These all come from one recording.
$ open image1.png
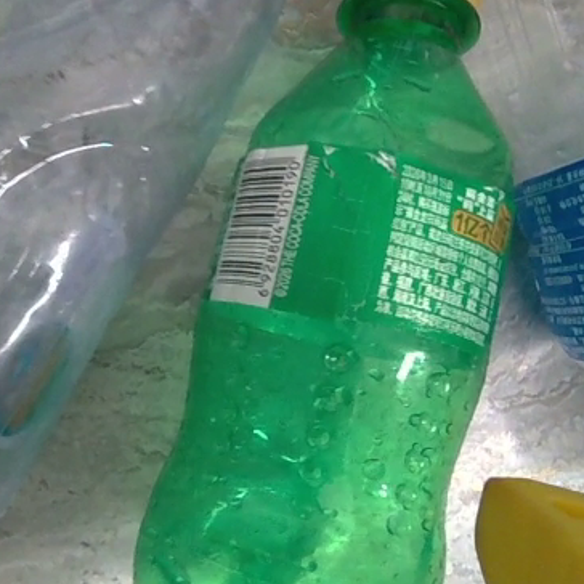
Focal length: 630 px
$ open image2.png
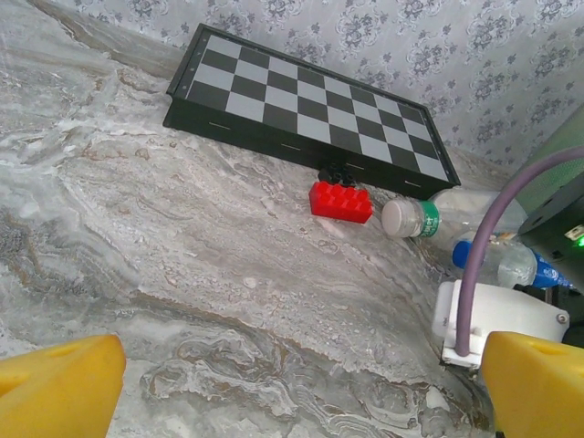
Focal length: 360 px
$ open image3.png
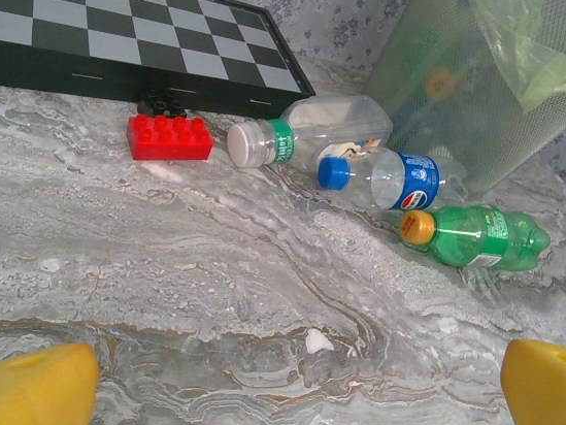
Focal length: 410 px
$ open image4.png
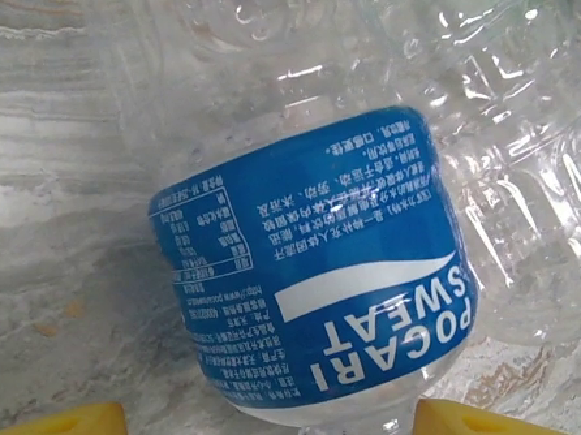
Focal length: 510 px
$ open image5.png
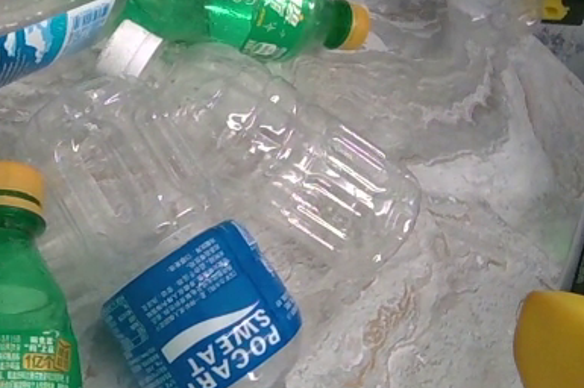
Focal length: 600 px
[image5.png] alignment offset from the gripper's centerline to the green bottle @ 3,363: 57 mm left; 61 mm down
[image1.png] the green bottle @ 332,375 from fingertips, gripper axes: 19 mm right; 10 mm up; 22 mm forward
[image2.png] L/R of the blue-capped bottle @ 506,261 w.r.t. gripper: right
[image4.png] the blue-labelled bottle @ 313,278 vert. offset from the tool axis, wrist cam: 30 mm up
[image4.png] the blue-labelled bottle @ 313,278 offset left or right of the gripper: 7 mm right
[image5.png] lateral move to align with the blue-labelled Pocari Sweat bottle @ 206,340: 2 mm left
